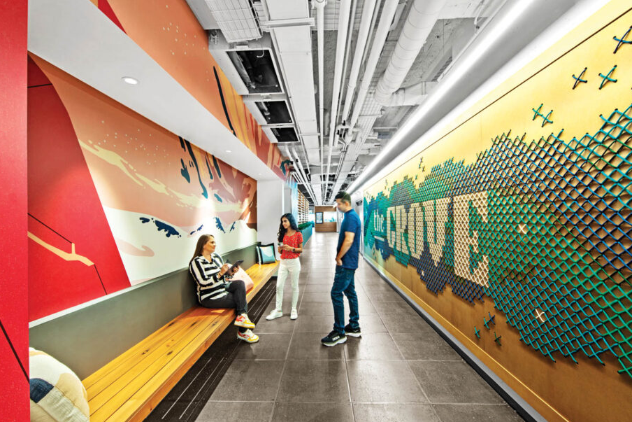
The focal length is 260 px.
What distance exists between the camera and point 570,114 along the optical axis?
5.47 feet

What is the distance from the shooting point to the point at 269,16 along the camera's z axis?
2096 millimetres

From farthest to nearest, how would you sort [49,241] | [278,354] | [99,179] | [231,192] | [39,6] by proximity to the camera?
[231,192]
[278,354]
[99,179]
[49,241]
[39,6]

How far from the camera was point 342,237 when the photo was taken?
296cm

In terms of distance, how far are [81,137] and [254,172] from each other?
12.9 feet

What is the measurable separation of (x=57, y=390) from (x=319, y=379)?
1.77m

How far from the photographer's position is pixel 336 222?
82.6 ft

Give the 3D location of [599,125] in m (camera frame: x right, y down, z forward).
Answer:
(1.57, -0.47, 1.51)

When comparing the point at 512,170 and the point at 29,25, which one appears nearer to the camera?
the point at 29,25

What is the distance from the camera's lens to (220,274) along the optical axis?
329 centimetres

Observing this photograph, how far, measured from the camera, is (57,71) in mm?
1784

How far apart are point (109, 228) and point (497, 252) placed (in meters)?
3.33

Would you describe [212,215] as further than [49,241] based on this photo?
Yes

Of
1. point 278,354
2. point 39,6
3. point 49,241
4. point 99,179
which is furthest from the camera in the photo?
point 278,354

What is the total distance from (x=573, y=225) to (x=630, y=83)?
77 centimetres

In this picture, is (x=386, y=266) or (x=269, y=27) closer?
(x=269, y=27)

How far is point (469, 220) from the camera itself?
105 inches

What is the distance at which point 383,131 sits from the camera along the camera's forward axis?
6.34m

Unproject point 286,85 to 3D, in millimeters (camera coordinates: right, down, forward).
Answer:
(-388, -1558, 3212)

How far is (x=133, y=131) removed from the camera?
2.45m

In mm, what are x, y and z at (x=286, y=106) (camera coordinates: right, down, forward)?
(-498, -1703, 4213)

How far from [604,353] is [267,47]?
3409 millimetres

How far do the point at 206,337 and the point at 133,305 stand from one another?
29.0 inches
